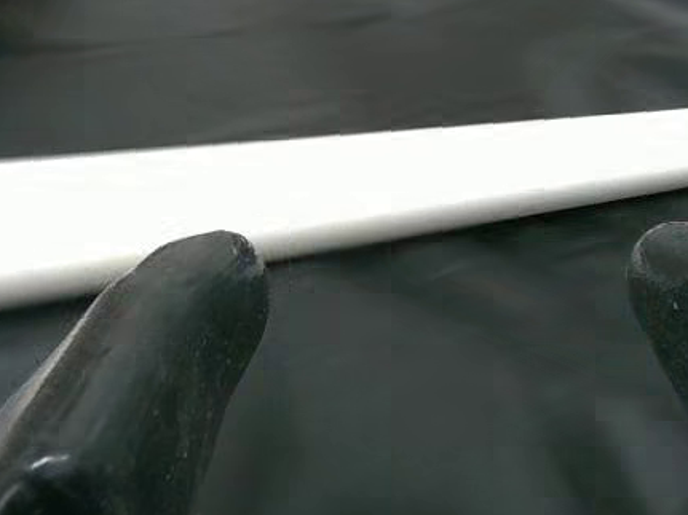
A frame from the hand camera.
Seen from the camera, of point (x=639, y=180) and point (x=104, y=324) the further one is point (x=639, y=180).
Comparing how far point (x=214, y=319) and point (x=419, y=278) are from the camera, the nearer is point (x=214, y=319).
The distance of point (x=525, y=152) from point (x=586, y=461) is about 11 cm.
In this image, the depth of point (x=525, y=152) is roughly 23 cm.
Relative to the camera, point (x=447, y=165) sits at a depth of 22 cm.
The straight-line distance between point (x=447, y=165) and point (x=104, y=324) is 17 cm.
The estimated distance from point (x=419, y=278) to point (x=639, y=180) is 10 cm.
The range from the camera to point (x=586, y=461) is 16 cm.
